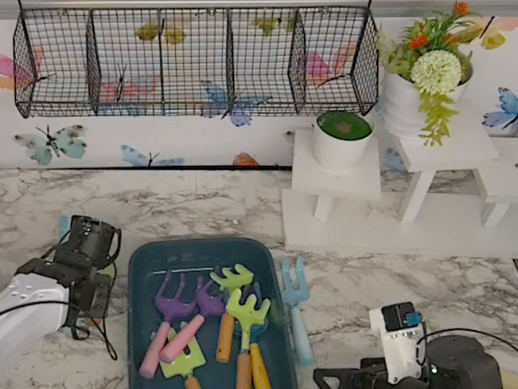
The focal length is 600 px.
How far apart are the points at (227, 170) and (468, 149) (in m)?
0.474
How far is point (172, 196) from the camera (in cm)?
121.2
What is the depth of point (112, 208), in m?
1.194
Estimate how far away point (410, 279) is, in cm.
108.4
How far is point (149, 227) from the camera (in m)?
1.161
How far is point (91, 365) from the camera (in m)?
0.976
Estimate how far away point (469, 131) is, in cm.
97.7
